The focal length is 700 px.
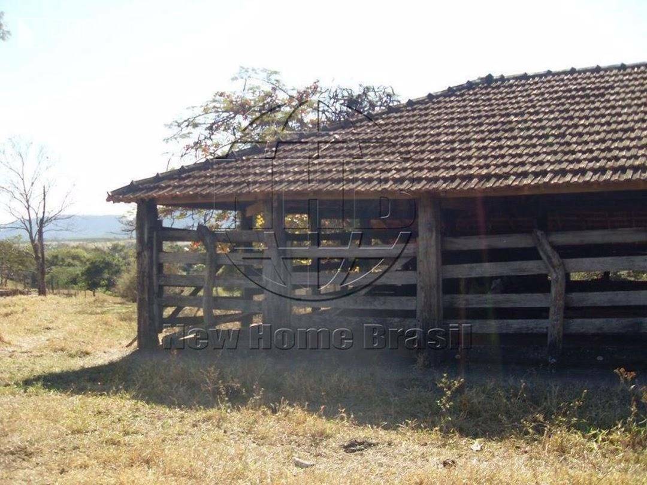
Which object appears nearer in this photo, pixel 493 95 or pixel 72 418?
pixel 72 418

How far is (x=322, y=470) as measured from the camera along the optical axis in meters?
5.45

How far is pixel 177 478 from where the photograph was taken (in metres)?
5.19

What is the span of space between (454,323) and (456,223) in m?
1.87

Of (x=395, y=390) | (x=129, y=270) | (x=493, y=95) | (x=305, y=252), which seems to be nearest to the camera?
(x=395, y=390)

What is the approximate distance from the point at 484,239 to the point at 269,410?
3705 millimetres

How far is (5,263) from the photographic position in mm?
32656

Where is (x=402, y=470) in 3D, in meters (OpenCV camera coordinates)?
(0.63, 1.81, 5.56)

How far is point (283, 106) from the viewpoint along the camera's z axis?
21.8m

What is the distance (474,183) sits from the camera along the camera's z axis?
8.53 m

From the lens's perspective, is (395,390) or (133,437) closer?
(133,437)

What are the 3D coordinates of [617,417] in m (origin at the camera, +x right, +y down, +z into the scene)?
(2.78, 1.66, 6.62)

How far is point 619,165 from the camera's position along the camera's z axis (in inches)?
322

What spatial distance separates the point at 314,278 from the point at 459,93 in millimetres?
4680

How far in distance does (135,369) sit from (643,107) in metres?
7.91

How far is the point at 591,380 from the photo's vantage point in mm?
8203

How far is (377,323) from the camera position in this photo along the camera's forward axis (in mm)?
9711

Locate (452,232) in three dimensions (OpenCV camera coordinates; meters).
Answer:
(1.94, -0.15, 10.59)

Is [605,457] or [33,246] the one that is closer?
[605,457]

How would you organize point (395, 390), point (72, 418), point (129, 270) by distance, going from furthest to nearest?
point (129, 270), point (395, 390), point (72, 418)

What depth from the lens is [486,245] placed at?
9.12 metres

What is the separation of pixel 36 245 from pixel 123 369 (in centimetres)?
2204

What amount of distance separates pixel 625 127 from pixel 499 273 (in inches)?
102
